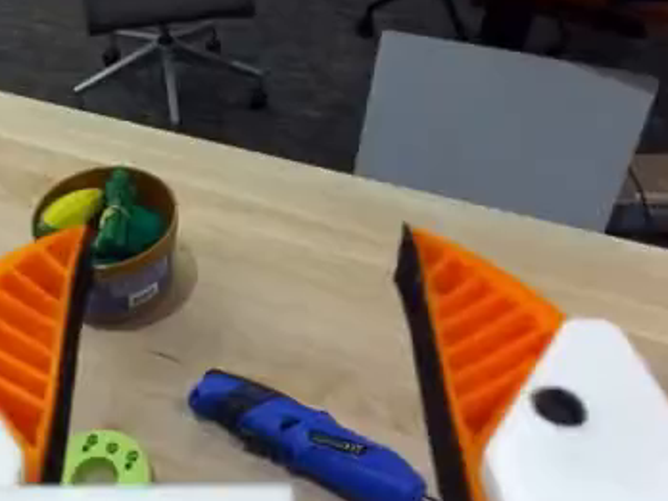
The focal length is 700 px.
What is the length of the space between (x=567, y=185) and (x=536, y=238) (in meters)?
0.958

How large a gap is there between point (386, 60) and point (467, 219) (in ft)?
3.029

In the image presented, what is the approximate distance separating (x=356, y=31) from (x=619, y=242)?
79.79 inches

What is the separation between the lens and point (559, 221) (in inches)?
69.40

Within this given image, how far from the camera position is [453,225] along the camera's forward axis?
82.6 centimetres

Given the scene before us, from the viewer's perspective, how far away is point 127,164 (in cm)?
84.5

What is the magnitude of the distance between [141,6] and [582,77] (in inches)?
43.10

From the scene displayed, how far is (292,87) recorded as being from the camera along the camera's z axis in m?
2.382

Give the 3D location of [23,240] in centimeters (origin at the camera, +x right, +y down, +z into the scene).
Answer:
(-34.4, -1.0, 74.3)

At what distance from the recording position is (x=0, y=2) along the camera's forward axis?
2.657 m

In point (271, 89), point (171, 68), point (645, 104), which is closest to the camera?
point (645, 104)

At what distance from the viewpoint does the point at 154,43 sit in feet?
7.102

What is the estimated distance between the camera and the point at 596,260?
0.812 meters

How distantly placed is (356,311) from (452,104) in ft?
3.484

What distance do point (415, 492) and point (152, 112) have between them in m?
1.905

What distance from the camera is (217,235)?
78.0 cm

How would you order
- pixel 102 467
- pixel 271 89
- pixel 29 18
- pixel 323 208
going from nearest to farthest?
pixel 102 467 < pixel 323 208 < pixel 271 89 < pixel 29 18

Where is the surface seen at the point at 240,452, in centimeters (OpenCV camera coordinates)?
(-8.1, 17.4, 61.0)

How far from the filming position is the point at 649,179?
6.997ft

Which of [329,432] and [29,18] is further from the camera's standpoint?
[29,18]

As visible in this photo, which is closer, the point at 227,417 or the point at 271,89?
the point at 227,417

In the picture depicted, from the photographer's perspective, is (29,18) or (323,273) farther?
(29,18)

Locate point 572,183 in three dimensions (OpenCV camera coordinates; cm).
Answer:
(54.6, -15.9, 171.5)
